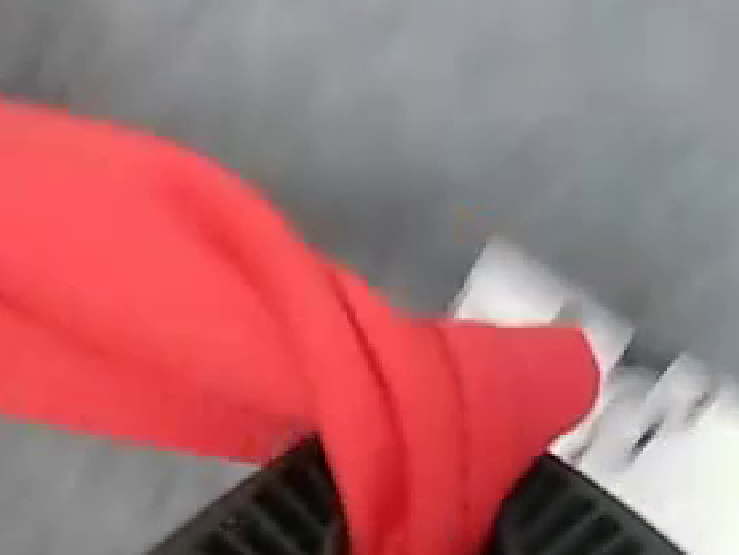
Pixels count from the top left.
**Question:** Say the depth of the surface at column 593, row 513. Tell me briefly.
**Answer:** I'd say 114 millimeters.

**Question:** Say the depth of the surface at column 521, row 102. Tell me briefly.
**Answer:** I'd say 403 millimeters.

**Question:** Say the depth of the surface at column 545, row 89. Tell me briefly.
**Answer:** I'd say 407 millimeters.

**Question:** Say the depth of the surface at column 353, row 540. Tell me briefly.
**Answer:** I'd say 118 millimeters.

